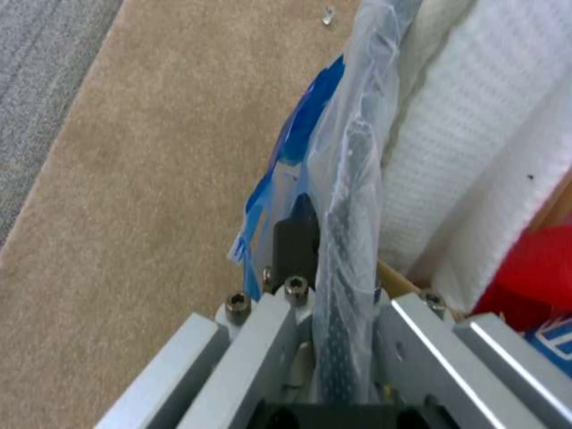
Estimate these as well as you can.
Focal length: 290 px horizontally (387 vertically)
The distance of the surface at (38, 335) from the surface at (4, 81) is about 31.2 cm.
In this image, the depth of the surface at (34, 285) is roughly 35.5 cm.
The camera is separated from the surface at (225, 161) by 45.2 cm.
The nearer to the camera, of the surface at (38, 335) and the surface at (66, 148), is the surface at (38, 335).
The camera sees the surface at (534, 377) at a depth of 6.8 cm.
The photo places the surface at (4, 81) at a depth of 44.0 cm.
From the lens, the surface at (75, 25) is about 49.5 cm away.
